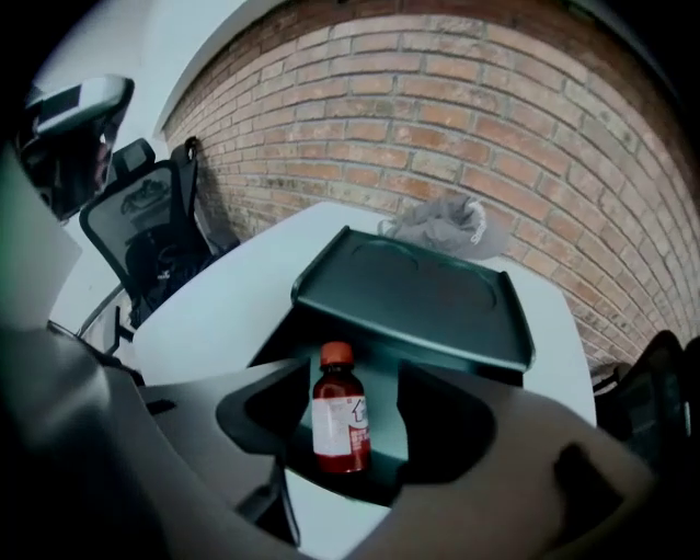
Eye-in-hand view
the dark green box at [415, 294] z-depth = 16.1 cm
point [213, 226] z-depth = 129.9 cm
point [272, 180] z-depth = 59.2 cm
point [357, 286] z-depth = 16.4 cm
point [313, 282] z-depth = 16.4 cm
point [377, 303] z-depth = 15.2 cm
